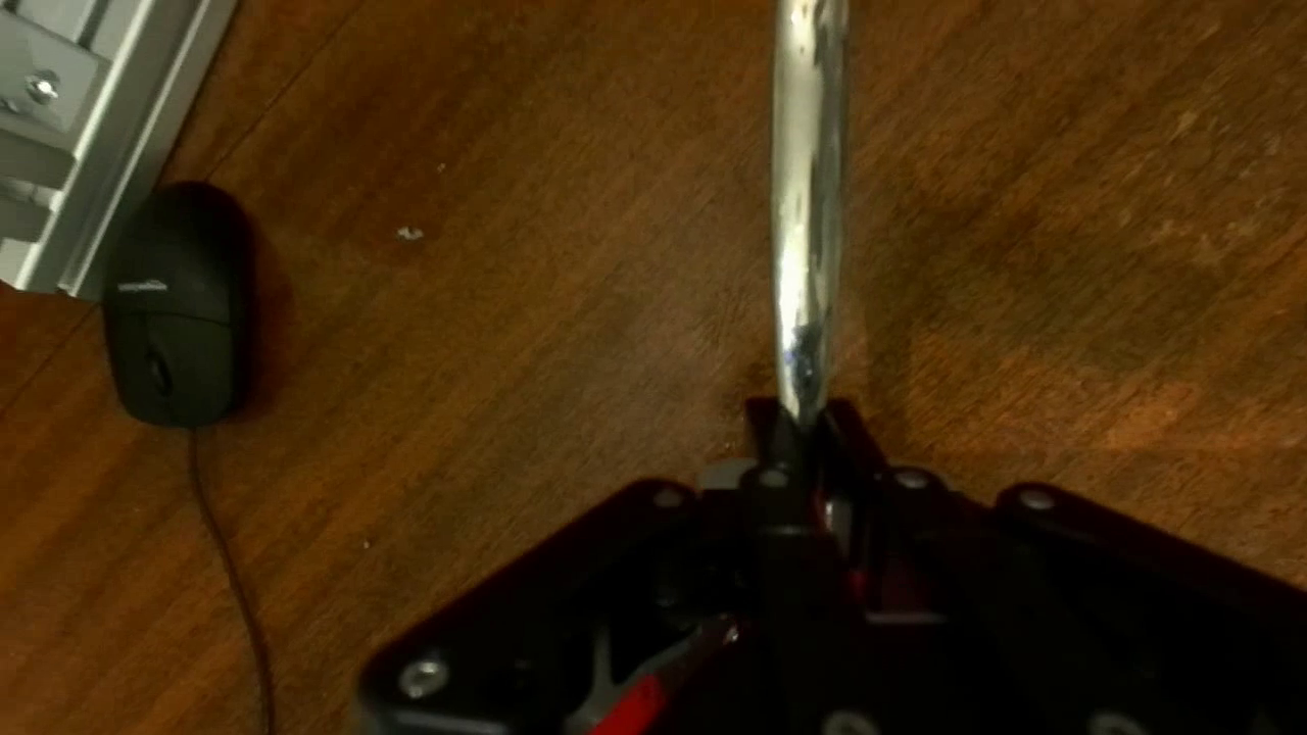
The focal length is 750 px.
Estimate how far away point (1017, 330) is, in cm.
28.7
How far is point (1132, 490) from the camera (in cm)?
28.0
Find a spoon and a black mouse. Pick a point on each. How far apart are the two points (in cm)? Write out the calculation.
Spoon: at (808, 184), depth: about 13.8 cm
Black mouse: at (178, 305), depth: about 30.5 cm
Gap in the image plane: about 22.3 cm
Depth gap = 30.5 - 13.8 = 16.7 cm
Distance = sqrt(gap in the image plane^2 + depth gap^2) = sqrt(22.3^2 + 16.7^2) = 27.9 cm
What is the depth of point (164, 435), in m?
0.336
